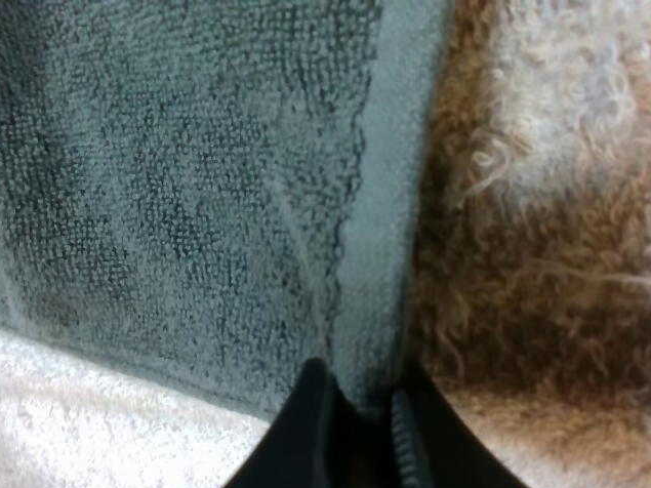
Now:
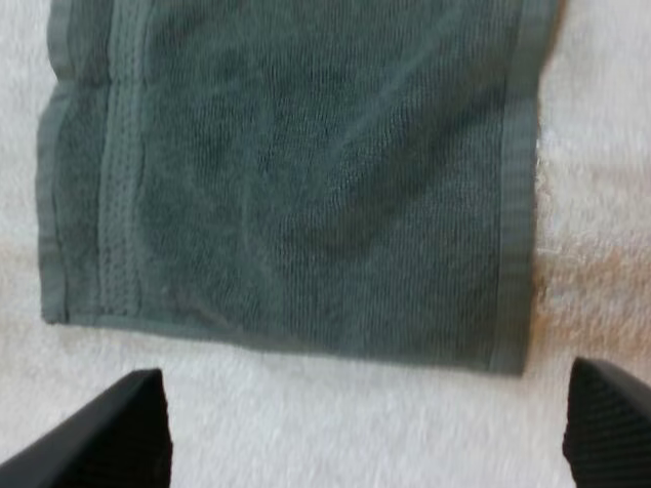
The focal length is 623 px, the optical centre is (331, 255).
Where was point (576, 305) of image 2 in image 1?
out of view
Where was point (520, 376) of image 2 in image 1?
out of view
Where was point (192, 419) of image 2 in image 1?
out of view
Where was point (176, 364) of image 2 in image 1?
out of view
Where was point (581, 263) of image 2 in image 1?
out of view
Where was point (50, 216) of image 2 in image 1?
out of view
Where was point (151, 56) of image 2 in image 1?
out of view
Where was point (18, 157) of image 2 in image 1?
out of view
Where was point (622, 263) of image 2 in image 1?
out of view
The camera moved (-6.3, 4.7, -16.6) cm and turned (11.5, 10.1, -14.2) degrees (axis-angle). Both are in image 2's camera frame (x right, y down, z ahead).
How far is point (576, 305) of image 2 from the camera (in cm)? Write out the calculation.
Same point in image 1: out of view, so can't triangulate
Estimated depth ≈ 28.2 cm
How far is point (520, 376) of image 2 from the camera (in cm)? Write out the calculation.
Same point in image 1: out of view, so can't triangulate
Estimated depth ≈ 29.1 cm
